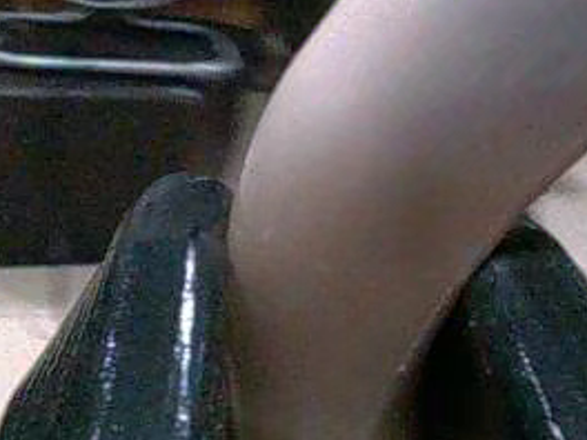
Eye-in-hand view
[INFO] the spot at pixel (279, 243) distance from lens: 3 inches
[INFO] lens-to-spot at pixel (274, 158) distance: 3 inches
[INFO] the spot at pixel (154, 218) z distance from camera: 3 inches
